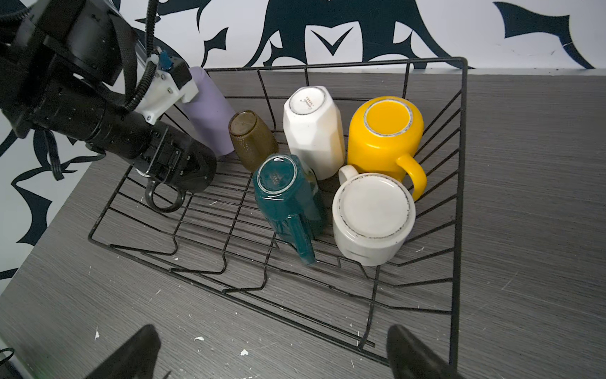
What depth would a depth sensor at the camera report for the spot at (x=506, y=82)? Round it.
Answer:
That's 43 cm.
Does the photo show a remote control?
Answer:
nope
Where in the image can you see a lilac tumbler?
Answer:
(x=206, y=110)
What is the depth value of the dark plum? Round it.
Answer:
I can't see the dark plum here.
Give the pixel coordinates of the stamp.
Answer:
This image doesn't seem to have a stamp in it.
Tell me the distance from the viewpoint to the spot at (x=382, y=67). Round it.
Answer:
I'd estimate 53 cm.
